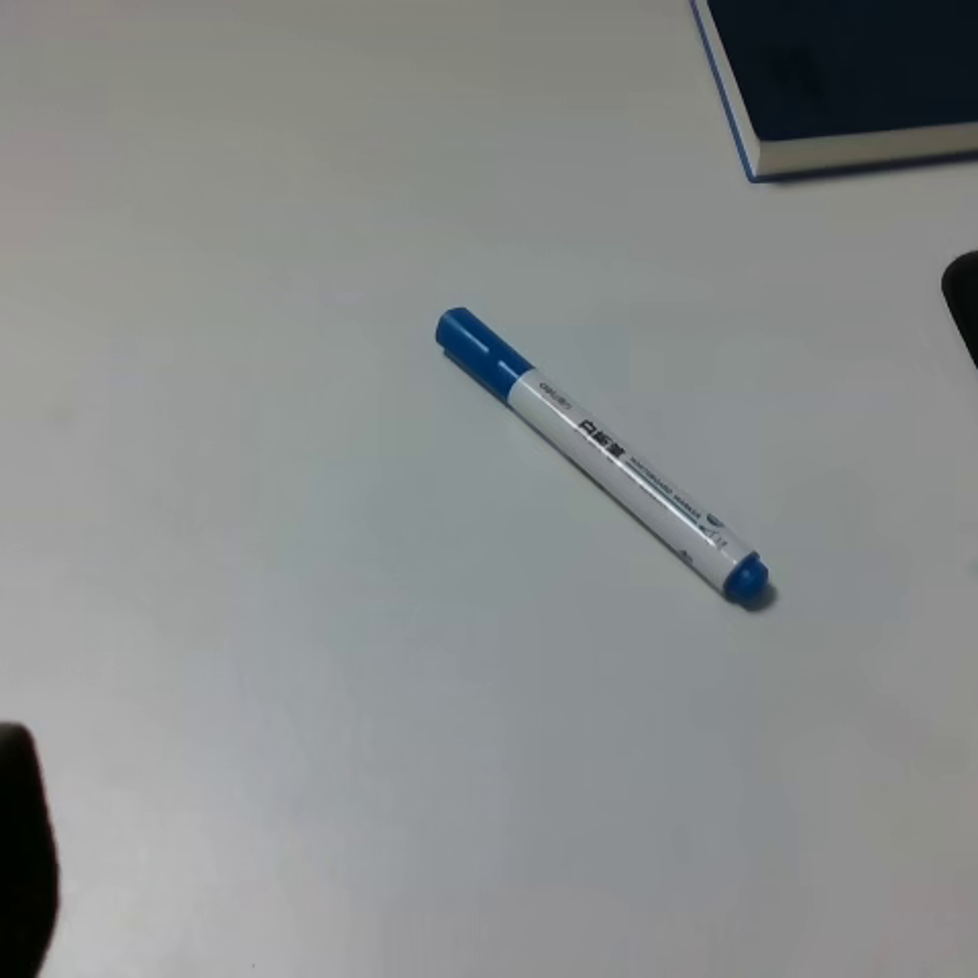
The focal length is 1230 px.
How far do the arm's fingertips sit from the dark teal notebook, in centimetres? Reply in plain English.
The dark teal notebook lies roughly 43.8 cm from the fingertips.
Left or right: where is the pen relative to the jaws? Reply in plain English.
To center on the pen, the arm must translate right.
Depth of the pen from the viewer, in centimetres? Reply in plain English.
Along the camera's viewing axis, the pen is 38.3 cm out.
